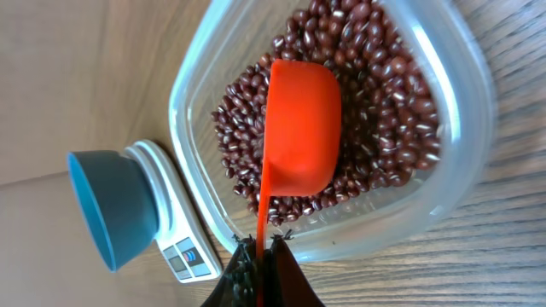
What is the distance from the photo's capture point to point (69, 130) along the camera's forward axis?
2.401ft

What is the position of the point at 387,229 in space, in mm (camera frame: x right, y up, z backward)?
(38, -25, -90)

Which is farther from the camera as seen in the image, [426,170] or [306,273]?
[306,273]

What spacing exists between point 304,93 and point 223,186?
0.214 m

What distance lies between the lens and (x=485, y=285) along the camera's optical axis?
0.138 m

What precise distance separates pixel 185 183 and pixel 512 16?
1.132 feet

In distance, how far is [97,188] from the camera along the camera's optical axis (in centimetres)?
30.3

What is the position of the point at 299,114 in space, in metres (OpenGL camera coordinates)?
(0.010, 0.014, -0.103)

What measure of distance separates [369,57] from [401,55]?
1.6cm

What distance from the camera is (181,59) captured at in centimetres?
29.6

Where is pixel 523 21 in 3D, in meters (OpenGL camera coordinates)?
(0.096, 0.050, -0.105)

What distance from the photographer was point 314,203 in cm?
15.4

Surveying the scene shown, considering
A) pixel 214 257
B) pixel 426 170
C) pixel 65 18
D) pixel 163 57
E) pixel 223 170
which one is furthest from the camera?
pixel 65 18

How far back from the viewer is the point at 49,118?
63.8 cm

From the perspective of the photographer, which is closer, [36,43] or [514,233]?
[514,233]

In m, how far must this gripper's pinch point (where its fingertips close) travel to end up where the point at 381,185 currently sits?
0.060

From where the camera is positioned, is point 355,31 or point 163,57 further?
point 163,57

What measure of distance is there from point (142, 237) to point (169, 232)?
4.8 centimetres

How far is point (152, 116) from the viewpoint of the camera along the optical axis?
39.5 cm

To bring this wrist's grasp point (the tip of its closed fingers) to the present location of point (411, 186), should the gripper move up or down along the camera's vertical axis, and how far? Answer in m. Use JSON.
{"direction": "up", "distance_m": 0.021}

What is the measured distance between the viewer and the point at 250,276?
0.067 metres

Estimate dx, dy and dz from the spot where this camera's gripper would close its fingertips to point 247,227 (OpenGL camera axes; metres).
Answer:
(-0.023, -0.042, -0.190)

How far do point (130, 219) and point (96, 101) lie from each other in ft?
1.335

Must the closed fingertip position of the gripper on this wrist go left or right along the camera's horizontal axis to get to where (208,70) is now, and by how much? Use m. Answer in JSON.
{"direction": "left", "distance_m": 0.034}

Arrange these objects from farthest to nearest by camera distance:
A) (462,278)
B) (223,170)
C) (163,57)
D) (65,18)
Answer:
1. (65,18)
2. (163,57)
3. (223,170)
4. (462,278)

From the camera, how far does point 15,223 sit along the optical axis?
2.909ft

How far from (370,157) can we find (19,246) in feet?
3.849
